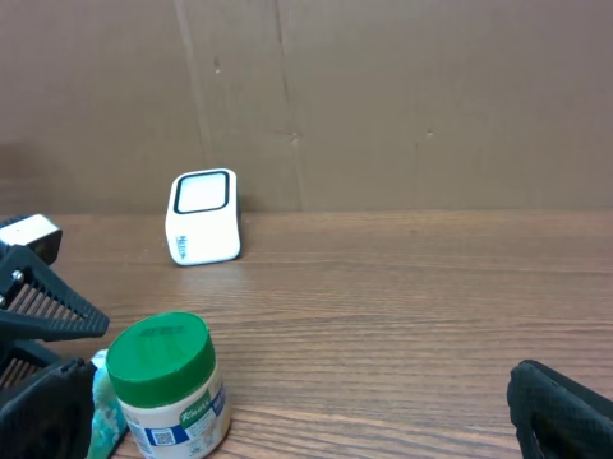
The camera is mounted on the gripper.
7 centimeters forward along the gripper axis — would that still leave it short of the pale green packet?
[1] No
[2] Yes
2
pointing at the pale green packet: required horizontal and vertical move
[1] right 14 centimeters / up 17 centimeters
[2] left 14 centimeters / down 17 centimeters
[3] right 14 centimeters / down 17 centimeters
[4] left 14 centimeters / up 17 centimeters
2
